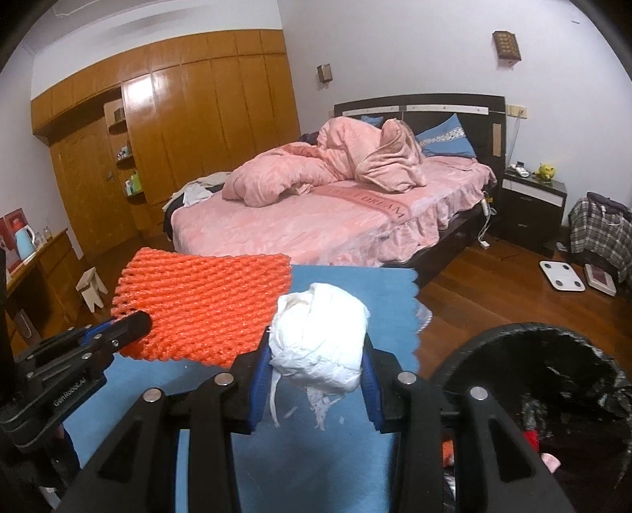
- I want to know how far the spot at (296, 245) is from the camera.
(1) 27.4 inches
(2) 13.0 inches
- (1) 27.4 inches
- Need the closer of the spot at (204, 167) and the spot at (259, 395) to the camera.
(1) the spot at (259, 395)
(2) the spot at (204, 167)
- (1) the spot at (259, 395)
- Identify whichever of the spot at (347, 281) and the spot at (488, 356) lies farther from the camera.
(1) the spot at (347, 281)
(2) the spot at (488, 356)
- (1) the spot at (347, 281)
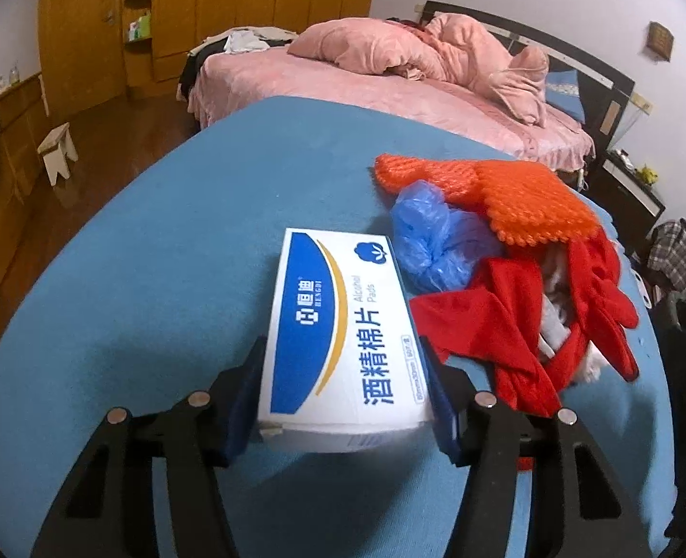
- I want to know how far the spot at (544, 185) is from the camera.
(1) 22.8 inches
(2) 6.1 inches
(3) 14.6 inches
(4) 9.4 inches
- (2) 6.1 inches
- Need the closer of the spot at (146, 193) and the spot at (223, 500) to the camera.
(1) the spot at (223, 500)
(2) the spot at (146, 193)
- (1) the spot at (223, 500)
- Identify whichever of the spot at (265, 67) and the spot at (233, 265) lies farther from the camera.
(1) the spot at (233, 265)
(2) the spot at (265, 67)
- (2) the spot at (265, 67)
